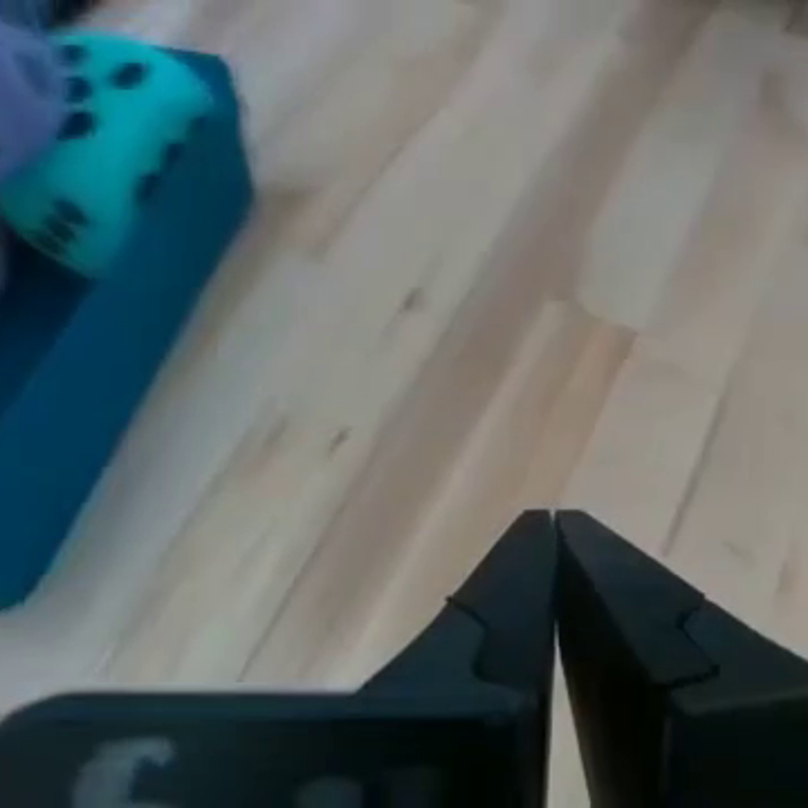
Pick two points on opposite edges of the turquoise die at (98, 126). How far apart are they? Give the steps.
Real size ≈ 10.1 cm
Opposite edges: (25, 237), (152, 47)
Size in the image = sqrt((152 - 25)^2 + (237 - 47)^2) = 229 px
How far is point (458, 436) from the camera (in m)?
0.304
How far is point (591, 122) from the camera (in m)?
0.389
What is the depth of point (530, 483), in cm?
29.3
